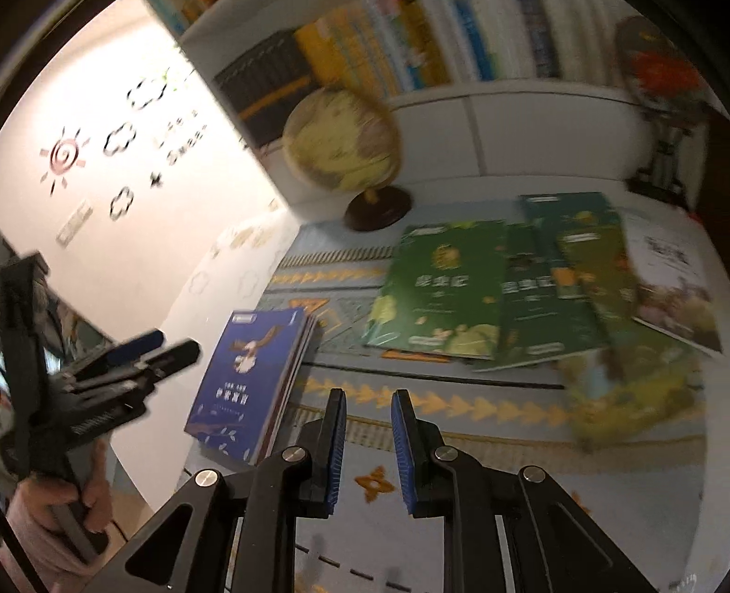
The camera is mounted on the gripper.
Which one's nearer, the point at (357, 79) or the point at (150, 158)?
The point at (357, 79) is nearer the lens.
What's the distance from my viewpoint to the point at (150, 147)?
Its depth is about 1177 mm.
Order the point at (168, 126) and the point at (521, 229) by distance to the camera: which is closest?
The point at (521, 229) is the nearer one.
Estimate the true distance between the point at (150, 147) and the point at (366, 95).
Roughly 1630 mm in a straight line.
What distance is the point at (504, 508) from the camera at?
Its depth is about 57 mm.
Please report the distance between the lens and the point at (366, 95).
I'd estimate 340 mm.
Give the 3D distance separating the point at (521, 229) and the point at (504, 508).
I get 402 mm.
